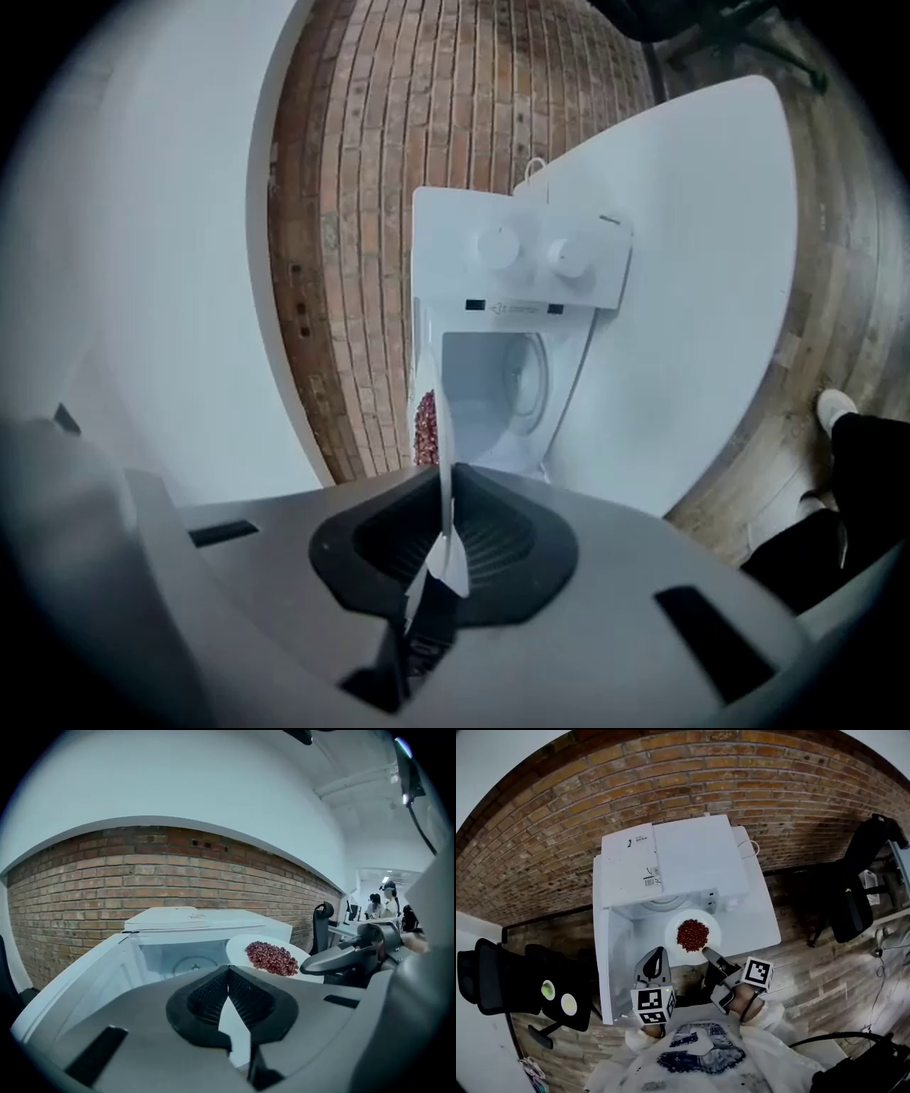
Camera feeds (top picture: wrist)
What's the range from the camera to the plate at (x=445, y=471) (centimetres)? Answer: 9.6 centimetres
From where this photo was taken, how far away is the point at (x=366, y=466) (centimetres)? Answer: 89.6 centimetres
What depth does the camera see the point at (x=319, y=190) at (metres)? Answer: 0.428 metres
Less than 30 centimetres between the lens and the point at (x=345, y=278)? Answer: no
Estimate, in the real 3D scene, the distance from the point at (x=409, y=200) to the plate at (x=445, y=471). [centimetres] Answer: 62.5 centimetres
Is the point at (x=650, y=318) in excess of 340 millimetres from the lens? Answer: no
